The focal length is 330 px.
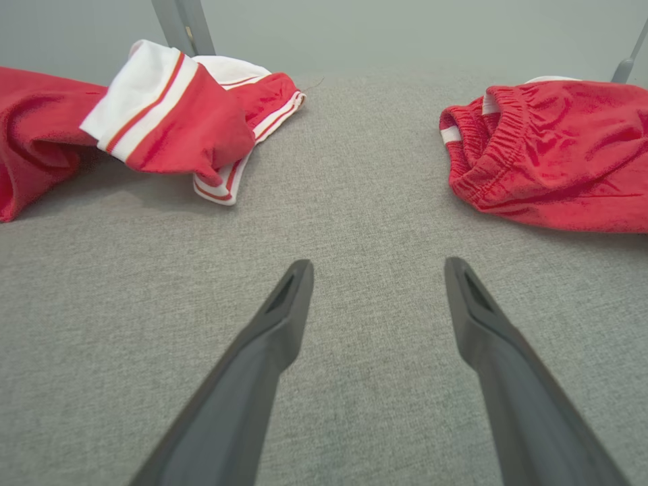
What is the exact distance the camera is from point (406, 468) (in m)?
0.13

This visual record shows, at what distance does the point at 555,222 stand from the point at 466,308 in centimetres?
13.5

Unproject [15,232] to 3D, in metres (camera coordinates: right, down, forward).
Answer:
(-0.190, -0.007, 0.222)

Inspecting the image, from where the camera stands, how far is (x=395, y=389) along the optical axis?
143 mm

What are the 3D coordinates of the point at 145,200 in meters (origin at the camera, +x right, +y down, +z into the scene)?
(-0.116, -0.028, 0.232)

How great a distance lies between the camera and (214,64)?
0.34 meters

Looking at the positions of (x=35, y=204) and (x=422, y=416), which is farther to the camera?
(x=35, y=204)

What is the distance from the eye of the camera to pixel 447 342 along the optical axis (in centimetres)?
15.2

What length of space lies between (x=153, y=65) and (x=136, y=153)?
7.2 cm

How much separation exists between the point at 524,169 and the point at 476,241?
48 millimetres

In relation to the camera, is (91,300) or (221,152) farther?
(221,152)

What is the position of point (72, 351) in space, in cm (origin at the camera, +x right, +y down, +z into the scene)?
(-11.7, 5.1, 16.6)

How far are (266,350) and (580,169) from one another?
19.1cm

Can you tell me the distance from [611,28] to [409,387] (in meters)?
0.98

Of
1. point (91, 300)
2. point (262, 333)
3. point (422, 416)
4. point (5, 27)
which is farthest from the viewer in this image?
point (5, 27)

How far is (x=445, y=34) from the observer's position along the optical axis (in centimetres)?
65.3

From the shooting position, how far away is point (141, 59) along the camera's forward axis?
0.23 metres

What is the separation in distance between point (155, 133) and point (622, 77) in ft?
3.50

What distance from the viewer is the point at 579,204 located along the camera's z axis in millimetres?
173

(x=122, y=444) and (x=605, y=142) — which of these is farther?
(x=605, y=142)

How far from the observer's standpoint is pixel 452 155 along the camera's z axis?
23.4 centimetres

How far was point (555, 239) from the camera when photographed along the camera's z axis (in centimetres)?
18.3

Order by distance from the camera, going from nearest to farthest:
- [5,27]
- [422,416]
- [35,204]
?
1. [422,416]
2. [35,204]
3. [5,27]
